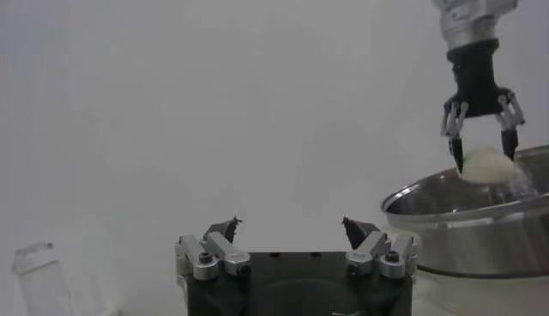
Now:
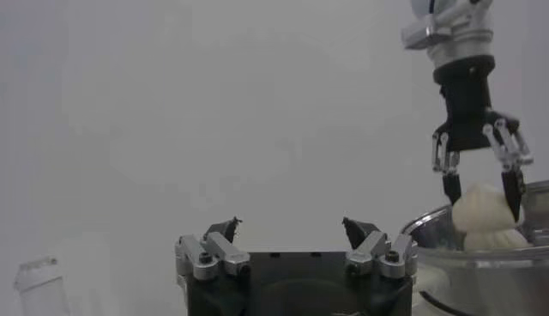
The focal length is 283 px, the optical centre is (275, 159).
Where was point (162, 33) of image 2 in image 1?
[148, 15]
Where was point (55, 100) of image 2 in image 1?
[40, 84]
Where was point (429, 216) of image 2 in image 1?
[415, 189]
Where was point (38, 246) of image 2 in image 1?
[32, 232]
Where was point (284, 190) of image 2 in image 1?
[276, 169]
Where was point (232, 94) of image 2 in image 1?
[221, 75]
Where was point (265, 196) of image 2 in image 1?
[257, 176]
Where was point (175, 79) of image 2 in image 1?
[163, 61]
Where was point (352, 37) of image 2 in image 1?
[339, 16]
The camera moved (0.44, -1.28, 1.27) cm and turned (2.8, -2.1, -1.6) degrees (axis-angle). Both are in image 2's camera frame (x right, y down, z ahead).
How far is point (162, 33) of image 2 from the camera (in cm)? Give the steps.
In image 1: (148, 15)
Lens distortion: small
With the camera's turn undone = (148, 15) rotated by (-2.8, 2.1, 1.6) degrees = (167, 31)
Parallax in x = 167 − 162 = 5 px, too small to triangulate
Estimated depth ≈ 63.3 cm
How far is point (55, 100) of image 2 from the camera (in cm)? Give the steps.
In image 1: (40, 84)
Lens distortion: small
With the camera's turn undone = (40, 84) rotated by (-2.8, 2.1, 1.6) degrees = (62, 94)
Parallax in x = 62 − 55 = 7 px, too small to triangulate
Estimated depth ≈ 60.7 cm
